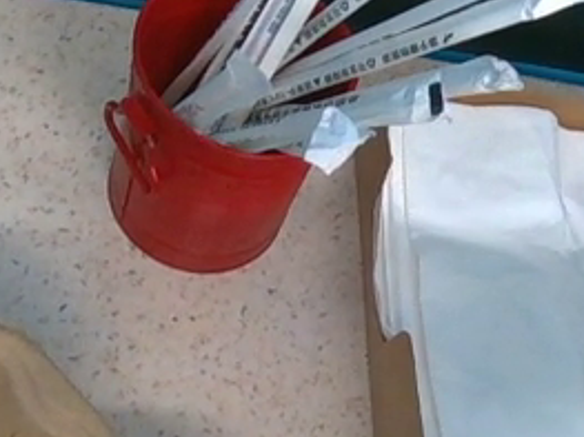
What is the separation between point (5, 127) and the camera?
1.468ft

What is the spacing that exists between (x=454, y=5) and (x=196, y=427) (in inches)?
8.60

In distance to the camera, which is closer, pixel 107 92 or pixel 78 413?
pixel 78 413

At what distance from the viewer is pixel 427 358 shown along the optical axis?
1.311ft

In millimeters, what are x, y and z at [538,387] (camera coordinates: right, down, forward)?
(121, 83, 411)

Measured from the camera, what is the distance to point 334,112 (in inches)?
10.64

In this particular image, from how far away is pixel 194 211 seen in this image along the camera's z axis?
384 mm

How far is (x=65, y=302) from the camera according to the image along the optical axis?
1.354 ft

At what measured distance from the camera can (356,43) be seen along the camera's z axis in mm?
369

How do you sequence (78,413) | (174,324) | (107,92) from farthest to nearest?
(107,92) → (174,324) → (78,413)

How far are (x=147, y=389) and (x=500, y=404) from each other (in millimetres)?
166

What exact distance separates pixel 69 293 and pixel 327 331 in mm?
128

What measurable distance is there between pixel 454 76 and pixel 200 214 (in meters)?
0.14

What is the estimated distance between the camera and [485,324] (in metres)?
0.42

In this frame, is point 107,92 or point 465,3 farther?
point 107,92

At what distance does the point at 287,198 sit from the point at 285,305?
0.07 meters

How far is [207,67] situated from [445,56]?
21.8 centimetres

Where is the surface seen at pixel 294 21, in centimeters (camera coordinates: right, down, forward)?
(0.2, -8.2, 36.9)

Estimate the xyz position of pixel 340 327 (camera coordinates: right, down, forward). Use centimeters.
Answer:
(2.6, 5.7, 44.6)

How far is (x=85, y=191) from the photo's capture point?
44.2 centimetres

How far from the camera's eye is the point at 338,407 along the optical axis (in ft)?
1.39

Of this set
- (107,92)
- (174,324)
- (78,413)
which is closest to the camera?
(78,413)

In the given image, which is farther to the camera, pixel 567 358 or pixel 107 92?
pixel 107 92
